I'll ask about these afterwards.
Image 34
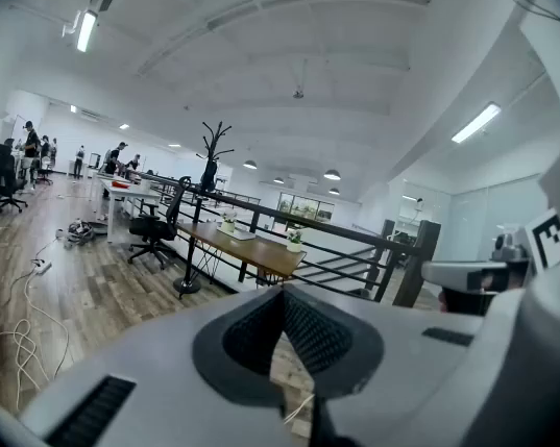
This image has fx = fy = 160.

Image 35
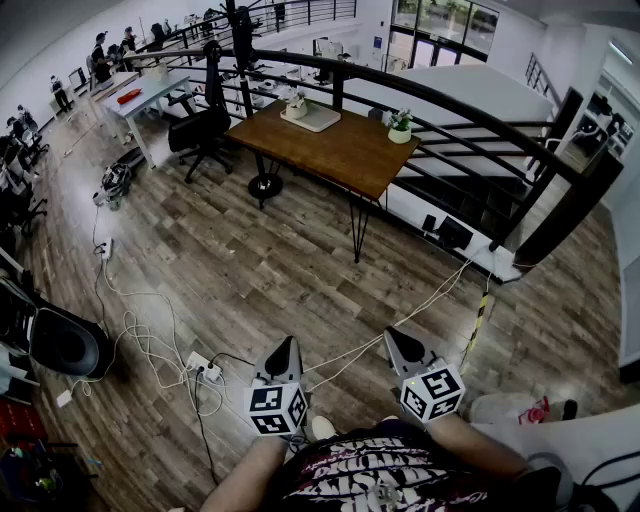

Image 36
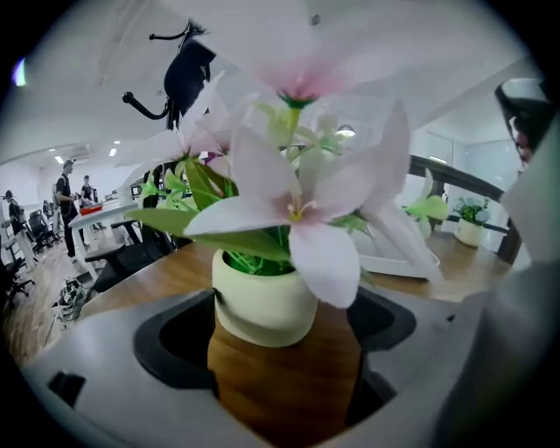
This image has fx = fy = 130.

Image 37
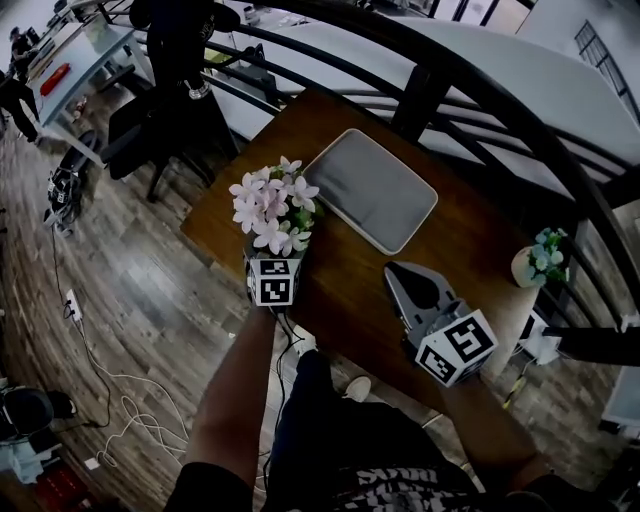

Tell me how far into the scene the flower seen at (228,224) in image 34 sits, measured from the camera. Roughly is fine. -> 1.3 metres
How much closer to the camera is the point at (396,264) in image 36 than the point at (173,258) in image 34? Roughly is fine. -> 1.8 metres
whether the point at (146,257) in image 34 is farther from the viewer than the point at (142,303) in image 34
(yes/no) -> yes
